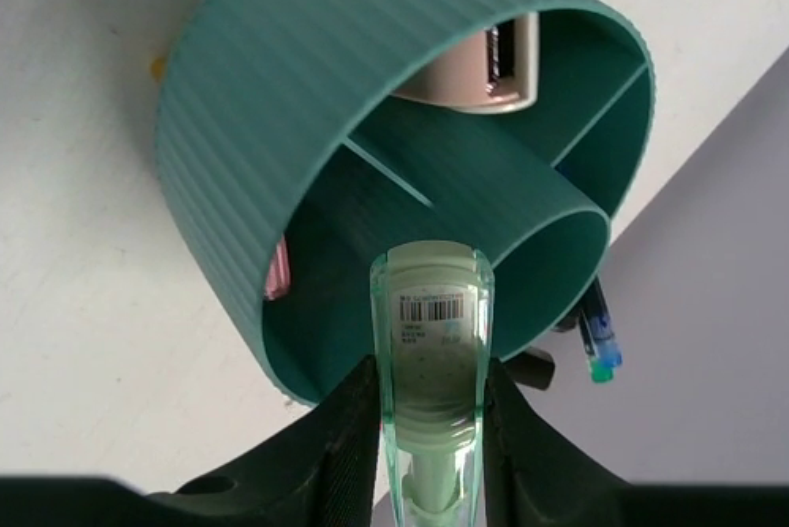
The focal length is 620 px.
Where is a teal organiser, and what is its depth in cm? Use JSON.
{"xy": [285, 140], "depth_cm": 13.6}
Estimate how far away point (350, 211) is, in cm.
18.5
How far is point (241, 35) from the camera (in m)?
0.15
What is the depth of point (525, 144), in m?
0.19
